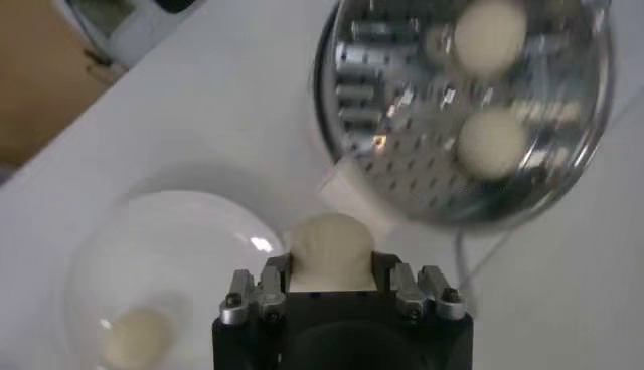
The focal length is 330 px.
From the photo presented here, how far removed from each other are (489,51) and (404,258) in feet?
1.073

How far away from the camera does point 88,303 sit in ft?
1.481

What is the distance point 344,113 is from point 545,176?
0.227 meters

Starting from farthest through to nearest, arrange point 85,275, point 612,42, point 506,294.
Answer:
point 506,294, point 85,275, point 612,42

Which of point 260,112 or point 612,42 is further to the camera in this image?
point 260,112

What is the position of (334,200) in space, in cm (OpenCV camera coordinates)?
(1.0, 0.9, 31.5)

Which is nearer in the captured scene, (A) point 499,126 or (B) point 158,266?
(A) point 499,126

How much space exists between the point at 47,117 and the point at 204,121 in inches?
36.49

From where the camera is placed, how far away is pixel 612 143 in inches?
23.27

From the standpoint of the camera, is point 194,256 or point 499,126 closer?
point 499,126

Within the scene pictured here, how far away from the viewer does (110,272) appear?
452 mm

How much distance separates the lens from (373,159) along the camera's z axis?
364 millimetres

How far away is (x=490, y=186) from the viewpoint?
0.379 m

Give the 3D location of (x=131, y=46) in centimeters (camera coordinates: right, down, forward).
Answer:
(-51.8, -38.7, 88.0)

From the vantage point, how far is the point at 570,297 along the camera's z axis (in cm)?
59.9

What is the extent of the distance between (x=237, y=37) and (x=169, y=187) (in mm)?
232

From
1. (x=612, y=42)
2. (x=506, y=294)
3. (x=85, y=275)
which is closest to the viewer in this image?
(x=612, y=42)

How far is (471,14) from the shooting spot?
13.85 inches

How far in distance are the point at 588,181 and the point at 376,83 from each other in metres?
0.483

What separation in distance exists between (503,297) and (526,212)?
0.310 metres

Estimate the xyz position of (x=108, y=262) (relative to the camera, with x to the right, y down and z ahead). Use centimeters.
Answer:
(-29.6, 9.8, 44.9)

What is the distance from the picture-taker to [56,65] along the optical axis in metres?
1.034

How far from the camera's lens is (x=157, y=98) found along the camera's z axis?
0.454m
